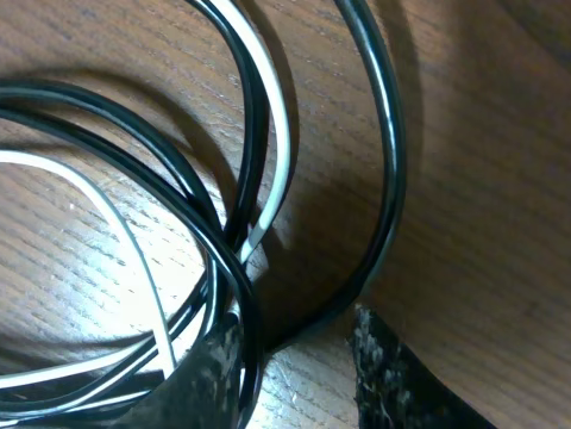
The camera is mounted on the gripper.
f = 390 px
How much distance separates the camera from point (518, 397), in millimeters?
97 mm
what is distance of point (394, 101) to the camera
Report lengths in millimeters.
84 mm
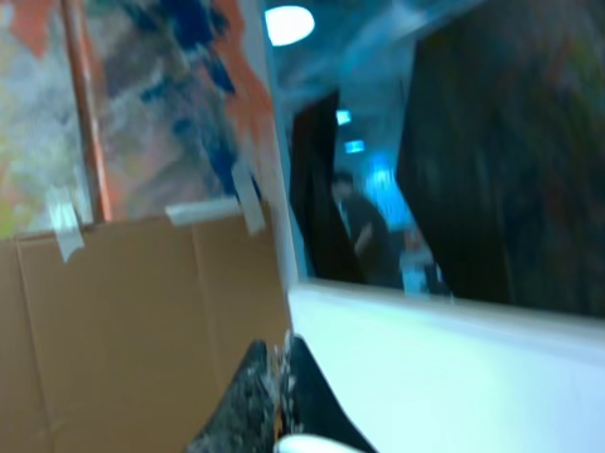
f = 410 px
How much distance separates the camera from point (493, 93), in millimeters?
711 mm
what is distance of point (145, 30) to the camera
Report lengths in millimeters.
963 mm
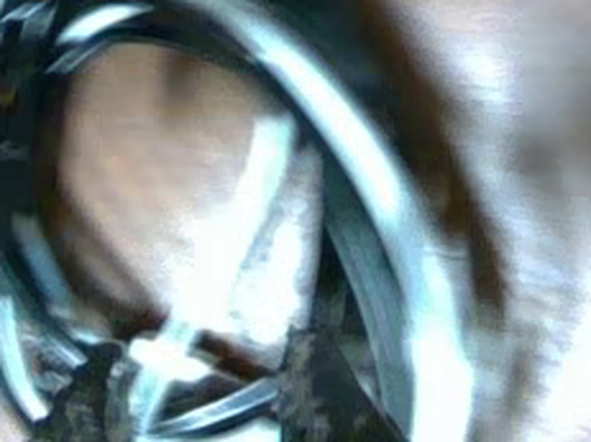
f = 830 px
How much distance separates the camera from point (29, 123), in millimeters?
172 mm
what is distance of point (213, 44) to the camera
Report lengths in millimeters.
145 mm
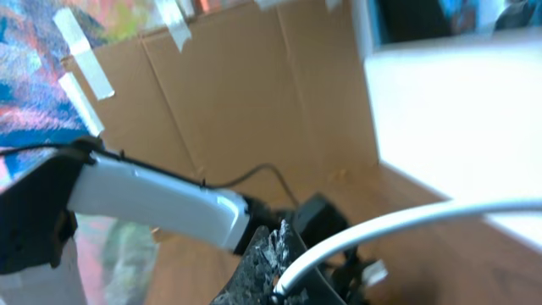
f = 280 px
How much distance separates the camera from point (93, 68), in millimeters?
732 mm
what is distance of point (354, 276) to the camera
Report lengths in millimeters.
392 mm
